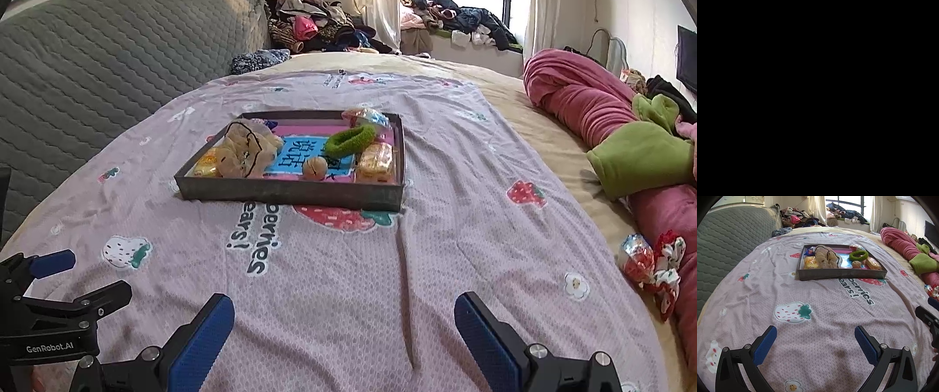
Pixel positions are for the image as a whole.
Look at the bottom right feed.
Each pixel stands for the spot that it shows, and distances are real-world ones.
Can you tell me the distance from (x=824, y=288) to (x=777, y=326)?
0.473 ft

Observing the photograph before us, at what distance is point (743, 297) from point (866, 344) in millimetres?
303

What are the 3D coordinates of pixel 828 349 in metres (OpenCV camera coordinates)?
(0.019, 0.080, 0.131)

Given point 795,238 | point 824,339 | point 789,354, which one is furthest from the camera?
point 795,238

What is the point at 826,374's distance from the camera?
0.338 feet

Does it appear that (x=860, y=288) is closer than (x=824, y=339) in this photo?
No

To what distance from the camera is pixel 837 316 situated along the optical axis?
176mm

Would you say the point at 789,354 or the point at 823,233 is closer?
the point at 789,354

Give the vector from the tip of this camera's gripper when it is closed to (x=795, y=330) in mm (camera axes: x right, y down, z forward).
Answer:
(-38, 20, 27)

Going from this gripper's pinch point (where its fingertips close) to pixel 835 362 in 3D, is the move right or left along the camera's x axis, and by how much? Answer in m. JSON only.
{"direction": "right", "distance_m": 0.028}

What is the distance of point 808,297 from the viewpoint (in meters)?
0.213

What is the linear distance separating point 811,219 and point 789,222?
0.450 meters

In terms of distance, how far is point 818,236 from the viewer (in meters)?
0.577

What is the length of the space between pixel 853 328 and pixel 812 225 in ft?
6.353

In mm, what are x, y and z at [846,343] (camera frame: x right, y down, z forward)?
(49, 73, 136)

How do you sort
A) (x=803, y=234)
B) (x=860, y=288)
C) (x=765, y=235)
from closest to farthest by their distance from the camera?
(x=860, y=288) < (x=803, y=234) < (x=765, y=235)

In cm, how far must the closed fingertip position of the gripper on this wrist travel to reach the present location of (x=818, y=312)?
5.5

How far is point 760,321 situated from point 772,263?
27.2cm

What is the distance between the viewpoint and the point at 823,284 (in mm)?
248

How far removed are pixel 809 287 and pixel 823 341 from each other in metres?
0.142

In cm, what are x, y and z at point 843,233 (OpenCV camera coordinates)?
(26.4, -65.7, 72.9)

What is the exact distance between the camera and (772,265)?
326mm

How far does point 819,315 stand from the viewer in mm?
180

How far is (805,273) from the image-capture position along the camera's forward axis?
0.255 m

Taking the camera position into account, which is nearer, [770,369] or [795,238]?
[770,369]

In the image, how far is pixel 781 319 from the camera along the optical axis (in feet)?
0.560

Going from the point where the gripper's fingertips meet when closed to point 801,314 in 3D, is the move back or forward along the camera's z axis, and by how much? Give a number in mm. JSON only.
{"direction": "forward", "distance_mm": 52}
